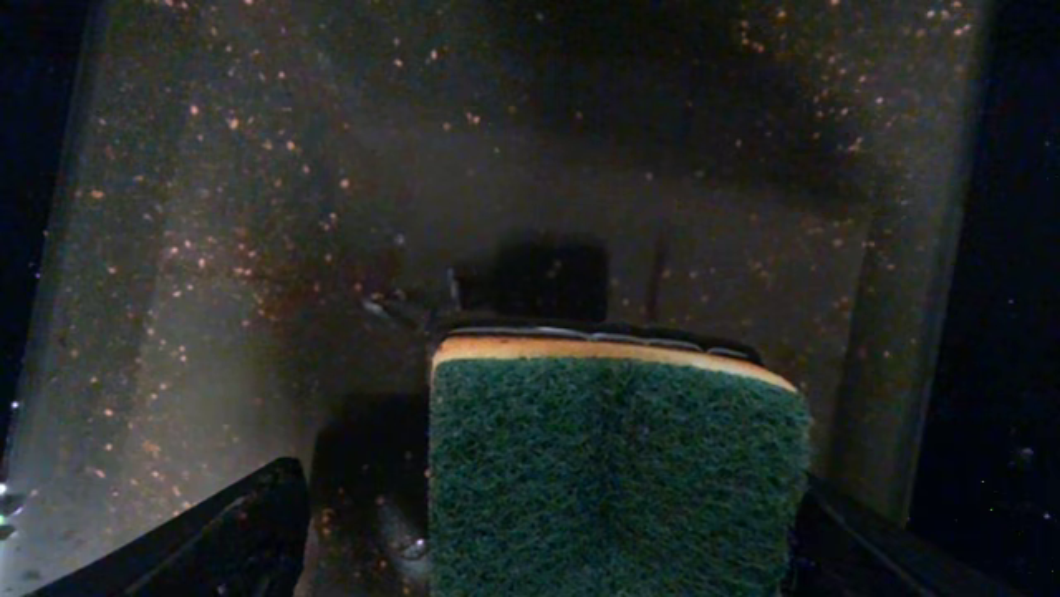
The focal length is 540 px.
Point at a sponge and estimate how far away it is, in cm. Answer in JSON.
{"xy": [613, 465], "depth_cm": 7.3}
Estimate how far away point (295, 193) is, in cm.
10.4
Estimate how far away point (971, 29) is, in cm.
10.6
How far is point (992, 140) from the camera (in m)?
0.106
